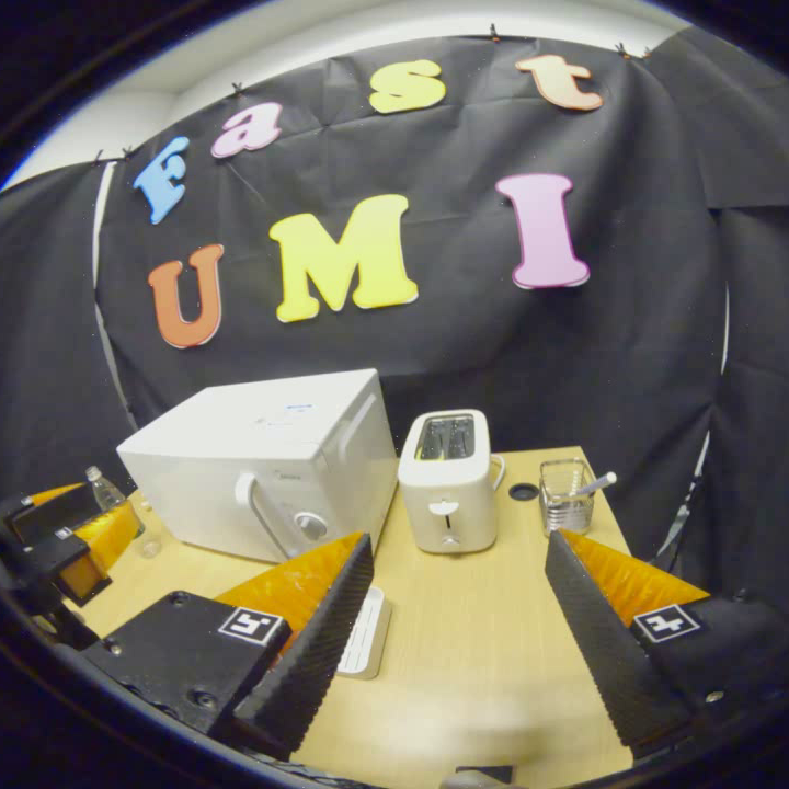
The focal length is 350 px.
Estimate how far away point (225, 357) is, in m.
0.811
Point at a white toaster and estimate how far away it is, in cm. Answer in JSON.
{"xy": [444, 464], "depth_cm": 45.5}
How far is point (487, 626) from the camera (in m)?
0.345
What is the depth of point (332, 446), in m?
0.406
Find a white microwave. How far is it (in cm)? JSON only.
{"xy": [263, 461], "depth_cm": 35.4}
